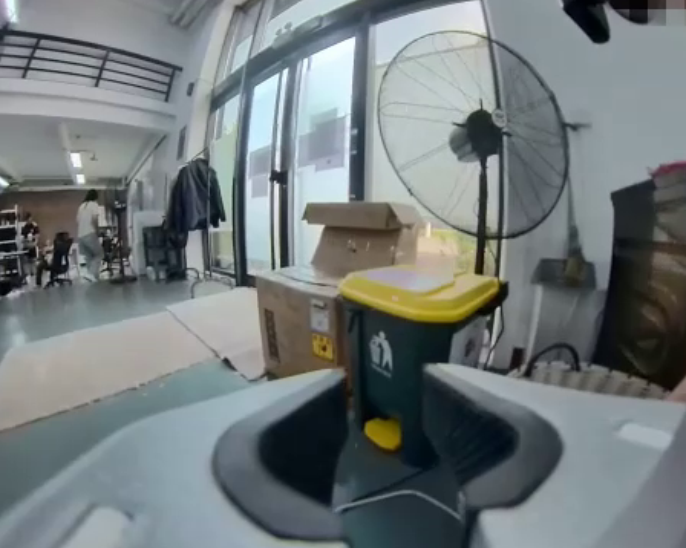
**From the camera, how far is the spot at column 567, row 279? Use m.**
0.59 metres, roughly.

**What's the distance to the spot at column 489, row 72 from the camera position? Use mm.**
713 millimetres.

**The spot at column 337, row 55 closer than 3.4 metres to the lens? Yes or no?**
yes

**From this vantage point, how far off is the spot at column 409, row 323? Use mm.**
It's roughly 461 millimetres from the lens.

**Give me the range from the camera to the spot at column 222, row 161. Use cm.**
260 centimetres from the camera.

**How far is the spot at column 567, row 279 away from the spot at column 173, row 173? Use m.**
My estimate is 4.36 metres.

